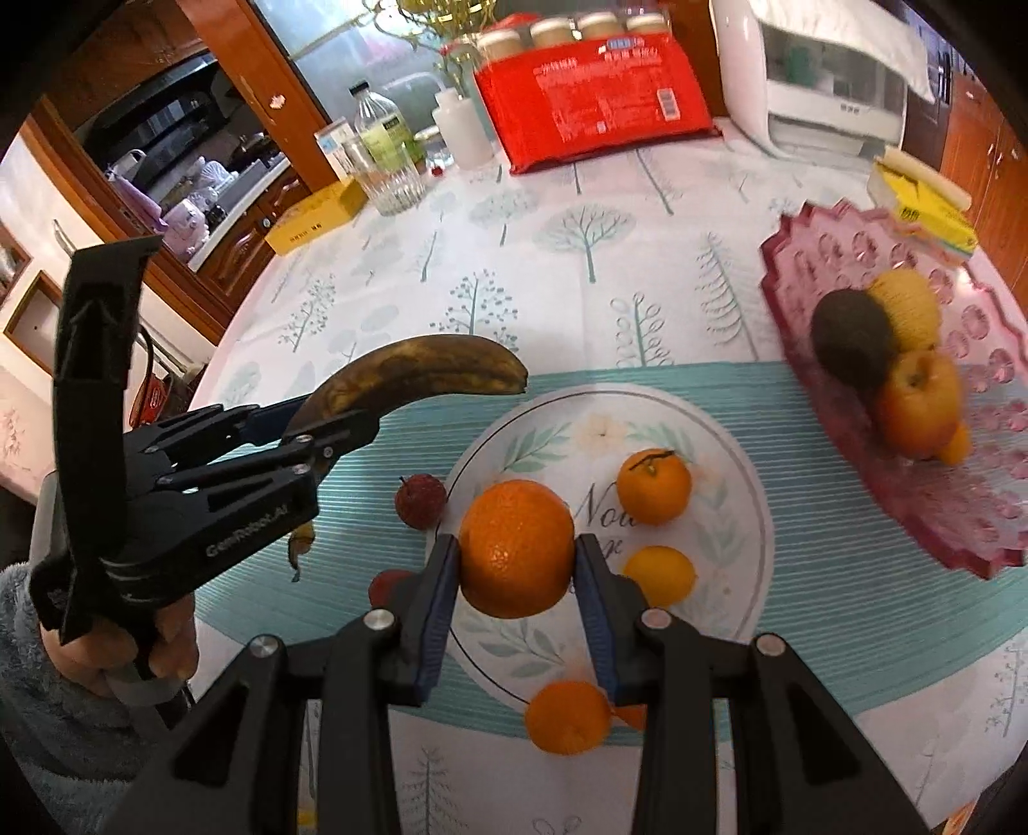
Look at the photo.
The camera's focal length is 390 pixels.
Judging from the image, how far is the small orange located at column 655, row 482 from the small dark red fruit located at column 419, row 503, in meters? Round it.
~0.13 m

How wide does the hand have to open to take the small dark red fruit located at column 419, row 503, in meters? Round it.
~0.03 m

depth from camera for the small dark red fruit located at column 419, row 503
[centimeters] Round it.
~22 cm

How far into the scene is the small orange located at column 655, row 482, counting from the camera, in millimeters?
~181 mm

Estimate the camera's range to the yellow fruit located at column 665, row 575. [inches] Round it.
~7 in

